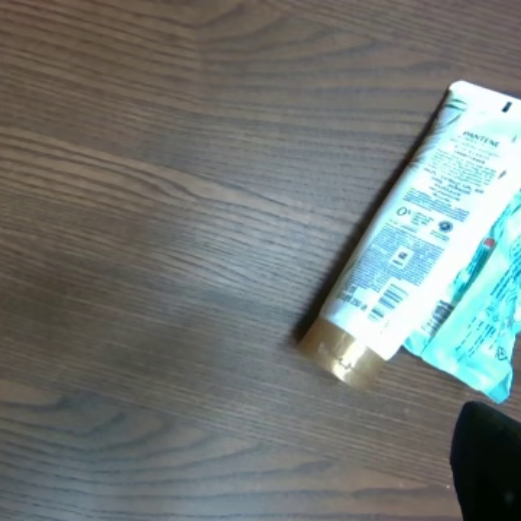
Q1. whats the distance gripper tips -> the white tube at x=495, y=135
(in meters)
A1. That's about 0.291 meters.

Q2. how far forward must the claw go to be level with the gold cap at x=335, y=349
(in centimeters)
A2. It's 15.4 centimeters.

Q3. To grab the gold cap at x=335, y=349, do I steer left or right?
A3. Right!

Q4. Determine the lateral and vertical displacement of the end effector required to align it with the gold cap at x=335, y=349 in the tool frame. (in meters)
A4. It's 0.081 meters right and 0.095 meters down in the gripper's frame.

